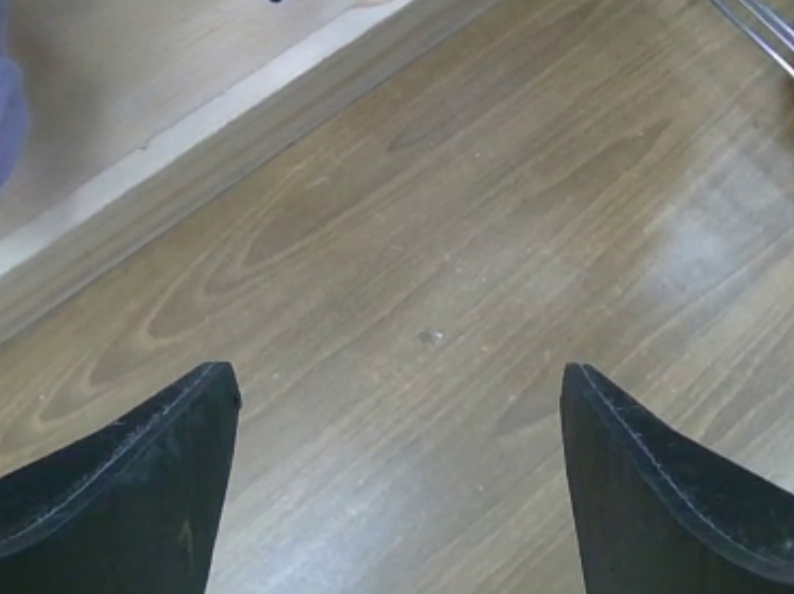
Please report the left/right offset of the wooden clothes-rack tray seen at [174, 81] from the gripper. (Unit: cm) 13.3 centimetres left.
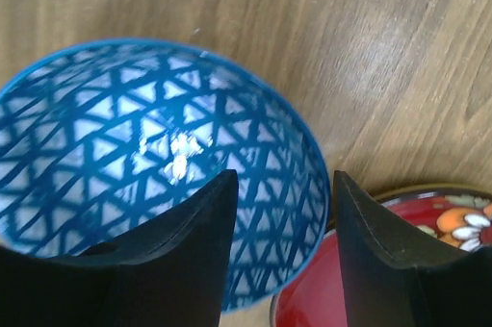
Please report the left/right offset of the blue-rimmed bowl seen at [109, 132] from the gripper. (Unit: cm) 8.1 centimetres left.
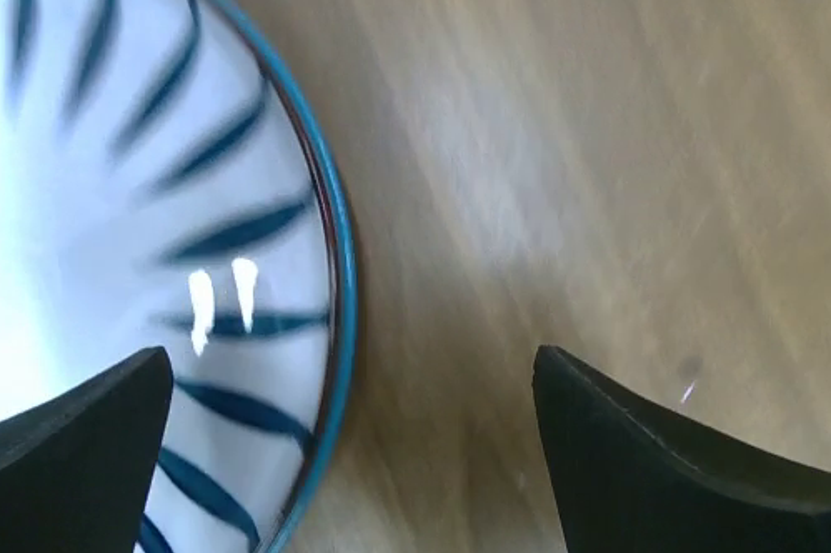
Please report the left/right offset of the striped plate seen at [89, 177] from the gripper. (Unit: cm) 7.0 centimetres left.
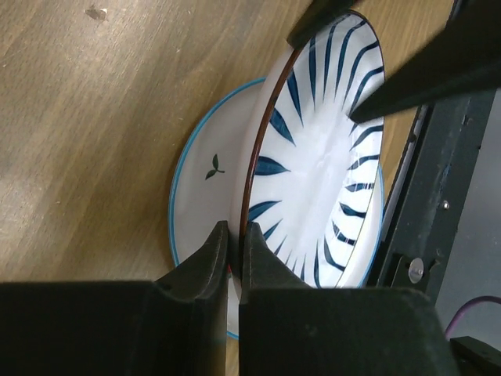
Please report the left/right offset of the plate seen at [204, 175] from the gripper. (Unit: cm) 2.7 centimetres left.
